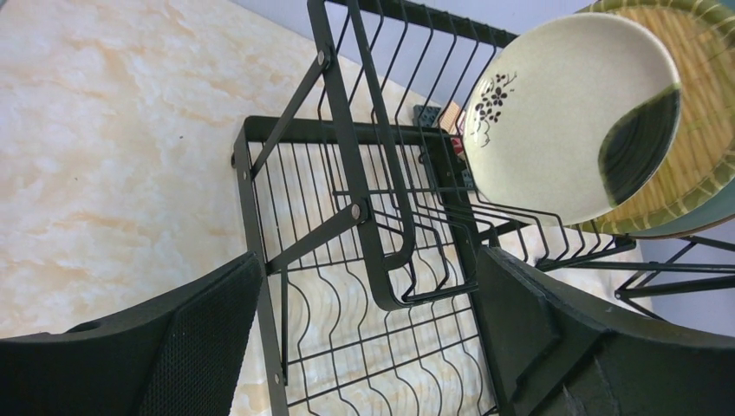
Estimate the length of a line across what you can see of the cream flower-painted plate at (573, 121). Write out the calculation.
True span ≈ 14.8 cm
Edge pixels: (476, 86), (669, 143)
Span in the image = √((669 - 476)² + (143 - 86)²) = 201 px
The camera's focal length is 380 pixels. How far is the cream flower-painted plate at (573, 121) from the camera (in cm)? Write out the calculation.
Distance = focal length × true span / span in the image = 380 × 14.8 / 201 = 28.0 cm
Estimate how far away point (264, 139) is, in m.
0.420
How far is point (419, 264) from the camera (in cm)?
48.4
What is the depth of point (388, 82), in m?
0.588
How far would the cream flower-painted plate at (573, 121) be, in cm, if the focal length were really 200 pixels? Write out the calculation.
Distance = focal length × true span / span in the image = 200 × 14.8 / 201 = 14.7 cm
